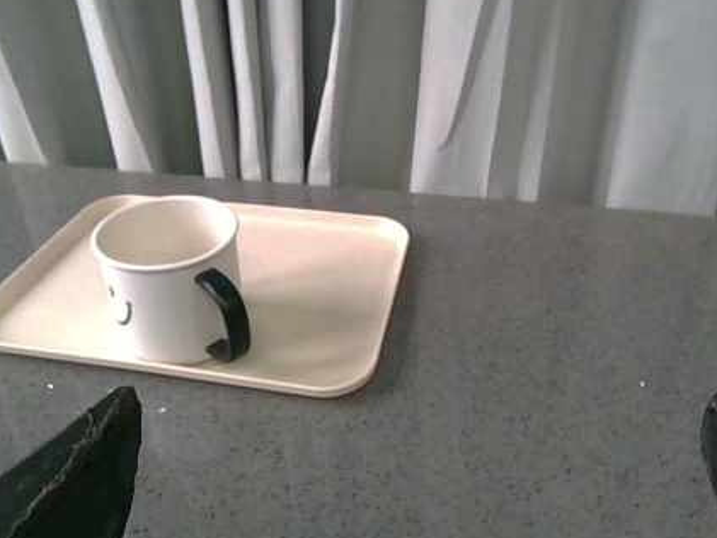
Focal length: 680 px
Where along the depth axis is the spot at (166, 346), counting from the camera? Reply in plain English. -> I'd estimate 45.8 cm.
Where along the depth axis is the spot at (332, 428), counting from the camera? Reply in plain English. -> I'd estimate 42.0 cm.
Where along the depth axis is the spot at (278, 186), counting from the camera? Reply in plain English. -> I'd estimate 70.0 cm.
Where along the depth axis is the spot at (329, 511), counting from the camera? Reply in plain English. -> I'd estimate 36.9 cm.
